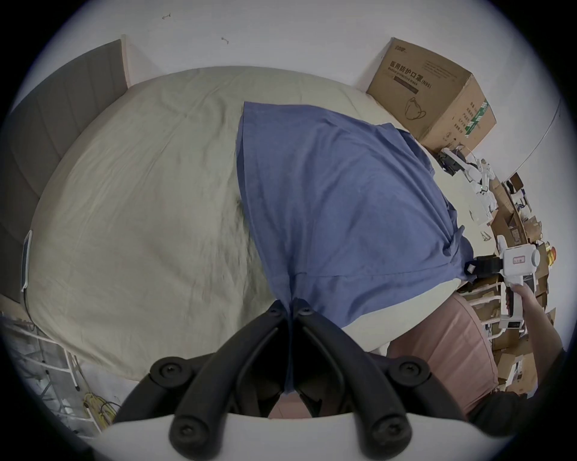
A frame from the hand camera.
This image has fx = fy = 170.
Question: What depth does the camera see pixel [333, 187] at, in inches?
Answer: 10.0 inches

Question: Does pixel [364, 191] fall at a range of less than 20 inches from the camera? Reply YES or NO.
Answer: YES

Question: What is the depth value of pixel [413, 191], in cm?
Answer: 31.0 centimetres

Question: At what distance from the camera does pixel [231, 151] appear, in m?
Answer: 0.260 metres

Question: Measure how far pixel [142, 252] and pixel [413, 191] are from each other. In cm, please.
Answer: 49.8 centimetres

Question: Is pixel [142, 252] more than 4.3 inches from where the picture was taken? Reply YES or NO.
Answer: YES

